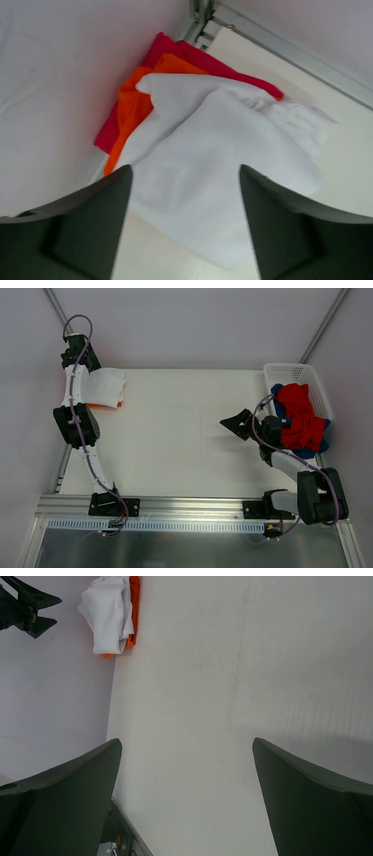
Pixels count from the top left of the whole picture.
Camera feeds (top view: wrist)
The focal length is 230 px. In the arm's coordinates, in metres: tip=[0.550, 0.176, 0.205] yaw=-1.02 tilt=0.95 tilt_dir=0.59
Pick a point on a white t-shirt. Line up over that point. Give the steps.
White t-shirt: pixel (227, 157)
Going straight down, the gripper lands at: (192, 165)
Error right in the picture ≈ 0.038 m
Error up in the picture ≈ 0.008 m
Picture right, in the arm's axes = (cos(yaw), sin(yaw)) = (cos(-1.02), sin(-1.02)) = (0.523, -0.852)
Picture up, in the arm's axes = (-sin(yaw), cos(yaw)) = (0.852, 0.523)
Move = error right × picture right + error up × picture up = 0.038 × (0.523, -0.852) + 0.008 × (0.852, 0.523) = (0.027, -0.028) m
Goal = tip + move = (0.550, 0.176) + (0.027, -0.028) = (0.577, 0.148) m
Length of the move = √(0.027² + (-0.028)²) = 0.039 m
Lined up already (within 0.02 m)? 0.039 ≥ 0.02, so no
